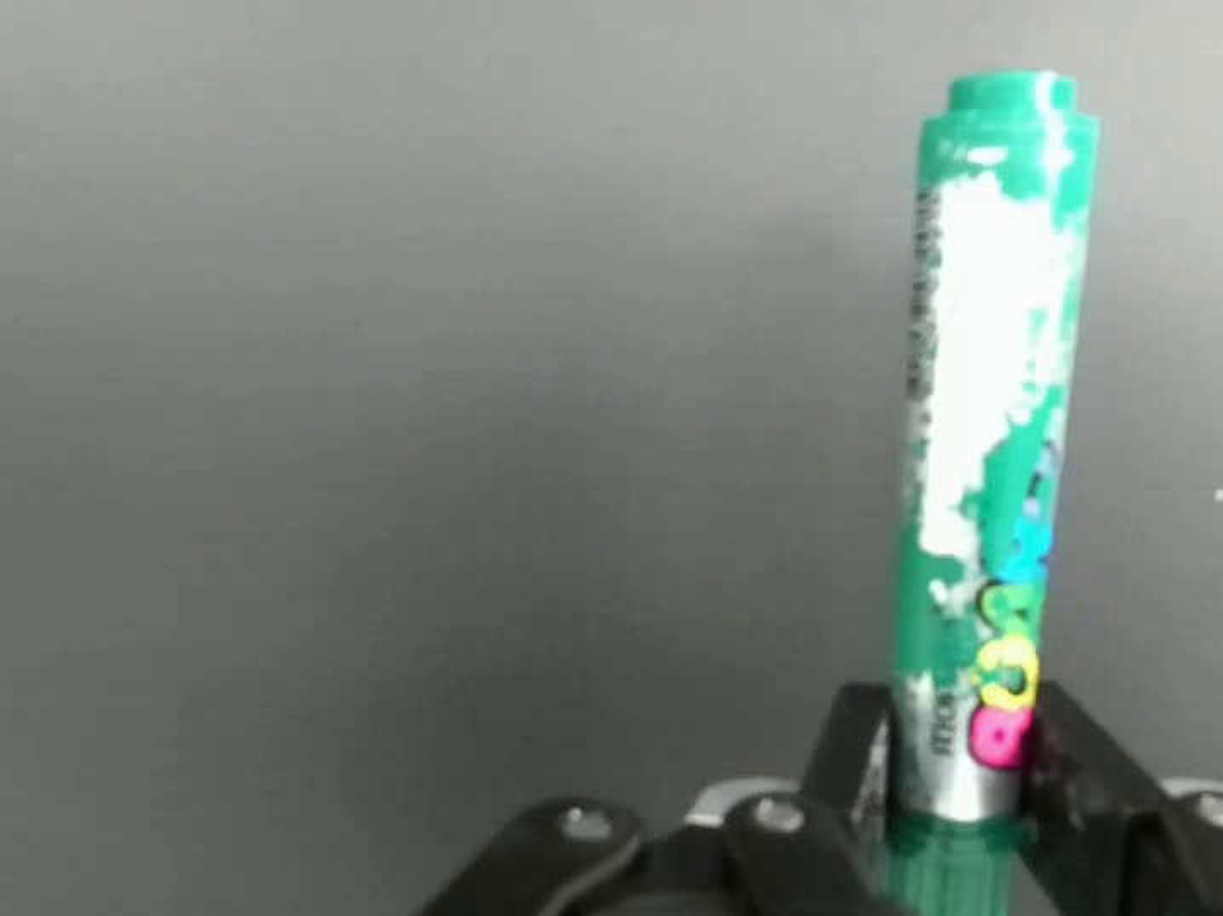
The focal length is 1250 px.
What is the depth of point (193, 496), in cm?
20.4
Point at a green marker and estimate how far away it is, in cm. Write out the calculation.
Pixel: (987, 392)
Endpoints: (900, 531), (1051, 543)
Size in pixels = √((1051 - 900)² + (543 - 531)²) = 151 px
Actual size ≈ 1.7 cm
Depth = focal length × actual size / size in pixels = 1250 × 1.7 / 151 = 14.1 cm
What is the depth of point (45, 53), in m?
0.190
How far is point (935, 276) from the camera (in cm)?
14.0
